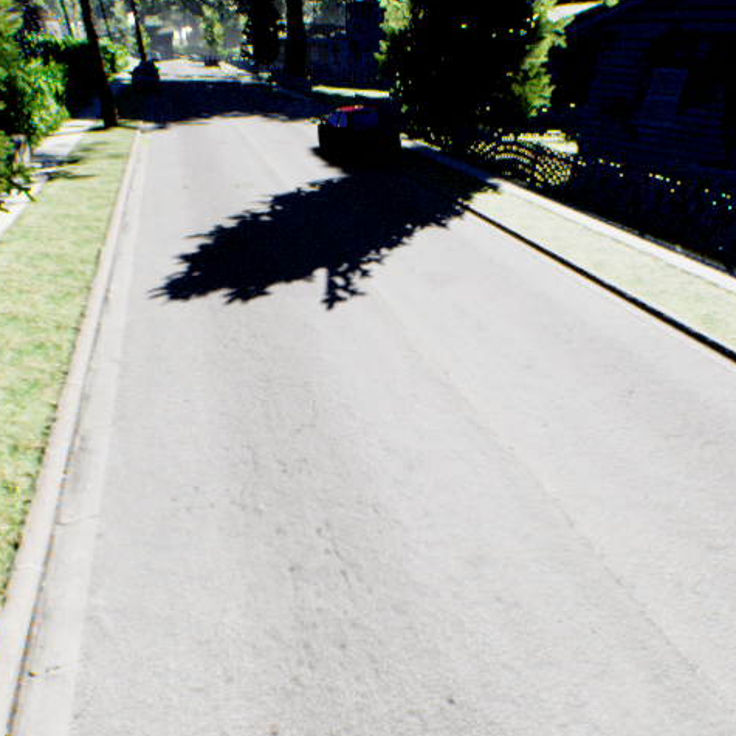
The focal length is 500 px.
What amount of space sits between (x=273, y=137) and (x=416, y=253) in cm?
1645

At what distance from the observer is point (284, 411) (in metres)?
5.75

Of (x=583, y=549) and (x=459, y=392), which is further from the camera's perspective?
(x=459, y=392)

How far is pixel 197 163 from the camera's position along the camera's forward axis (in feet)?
58.5

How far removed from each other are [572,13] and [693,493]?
3822cm

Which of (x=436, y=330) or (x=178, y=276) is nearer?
(x=436, y=330)

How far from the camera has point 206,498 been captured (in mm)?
4563

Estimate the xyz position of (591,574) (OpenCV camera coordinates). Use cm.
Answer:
(185, 172, 397)

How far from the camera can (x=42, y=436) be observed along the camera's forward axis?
5.06m

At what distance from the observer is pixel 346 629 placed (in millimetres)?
3500

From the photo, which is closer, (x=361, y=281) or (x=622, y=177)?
(x=361, y=281)

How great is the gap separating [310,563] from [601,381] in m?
4.65

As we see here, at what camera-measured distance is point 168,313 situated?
25.6 ft

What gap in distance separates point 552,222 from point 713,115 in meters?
7.40

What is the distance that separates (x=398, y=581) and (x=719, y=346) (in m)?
6.55

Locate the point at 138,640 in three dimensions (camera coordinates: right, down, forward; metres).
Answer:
(-1.61, 1.93, 3.40)

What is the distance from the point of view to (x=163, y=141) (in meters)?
21.4

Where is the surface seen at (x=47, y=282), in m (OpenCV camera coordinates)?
(-5.24, -1.36, 8.34)

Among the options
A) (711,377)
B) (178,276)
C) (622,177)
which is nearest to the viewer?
(711,377)

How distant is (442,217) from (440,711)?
1203 centimetres

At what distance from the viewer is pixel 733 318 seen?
27.1 feet

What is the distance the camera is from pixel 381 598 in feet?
12.2

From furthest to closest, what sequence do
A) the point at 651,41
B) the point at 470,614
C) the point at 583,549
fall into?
the point at 651,41, the point at 583,549, the point at 470,614
